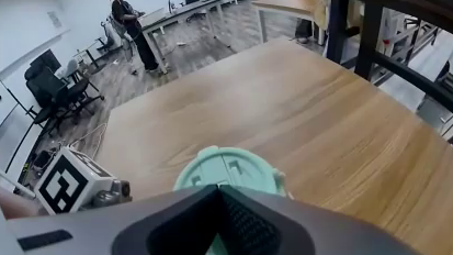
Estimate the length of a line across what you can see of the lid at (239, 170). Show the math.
Actual span ≈ 8.4 cm
Opposite edges: (184, 167), (281, 173)
Span in pixels = √((281 − 184)² + (173 − 167)²) = 97 px
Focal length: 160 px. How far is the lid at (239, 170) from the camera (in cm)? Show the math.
Depth = focal length × actual span ÷ span in pixels = 160 × 8.4 ÷ 97 = 13.9 cm
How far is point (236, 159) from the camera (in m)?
0.142
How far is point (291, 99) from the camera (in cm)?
40.4
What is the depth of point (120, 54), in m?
4.444
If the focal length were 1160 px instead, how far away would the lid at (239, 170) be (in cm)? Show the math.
Depth = focal length × actual span ÷ span in pixels = 1160 × 8.4 ÷ 97 = 100.5 cm
